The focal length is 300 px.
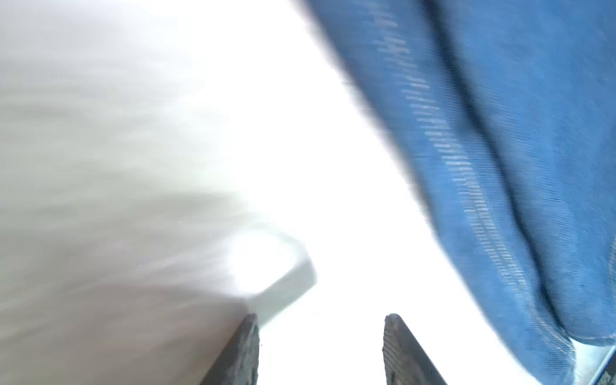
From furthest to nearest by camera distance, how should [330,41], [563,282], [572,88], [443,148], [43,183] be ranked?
1. [563,282]
2. [572,88]
3. [443,148]
4. [330,41]
5. [43,183]

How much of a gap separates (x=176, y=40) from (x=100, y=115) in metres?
0.024

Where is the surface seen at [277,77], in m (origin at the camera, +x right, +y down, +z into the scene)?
(-0.009, -0.032, 0.087)

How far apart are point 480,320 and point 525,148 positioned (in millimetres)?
103

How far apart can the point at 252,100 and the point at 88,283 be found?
6.0 centimetres

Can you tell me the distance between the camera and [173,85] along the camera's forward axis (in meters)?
0.076

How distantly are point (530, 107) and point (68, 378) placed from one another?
6.81 inches

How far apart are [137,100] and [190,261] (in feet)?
0.141

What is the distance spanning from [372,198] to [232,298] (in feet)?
0.193

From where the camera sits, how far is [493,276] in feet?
0.496

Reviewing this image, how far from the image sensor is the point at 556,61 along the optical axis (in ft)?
0.392

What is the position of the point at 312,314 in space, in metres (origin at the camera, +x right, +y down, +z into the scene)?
(0.002, 0.042, 0.115)

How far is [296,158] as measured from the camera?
0.317 ft

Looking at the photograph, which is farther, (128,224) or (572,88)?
(572,88)

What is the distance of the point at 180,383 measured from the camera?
0.314ft

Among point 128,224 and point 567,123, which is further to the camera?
point 567,123

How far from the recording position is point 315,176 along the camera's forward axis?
0.102 meters

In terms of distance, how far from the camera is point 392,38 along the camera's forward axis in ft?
0.290

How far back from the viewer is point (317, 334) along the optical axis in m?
0.118

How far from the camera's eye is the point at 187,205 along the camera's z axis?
8.5 cm

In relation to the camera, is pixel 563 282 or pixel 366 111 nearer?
pixel 366 111

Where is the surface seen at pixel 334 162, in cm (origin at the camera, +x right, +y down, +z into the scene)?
(1.0, -1.0, 10.3)

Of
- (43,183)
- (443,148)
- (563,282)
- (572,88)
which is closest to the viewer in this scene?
(43,183)
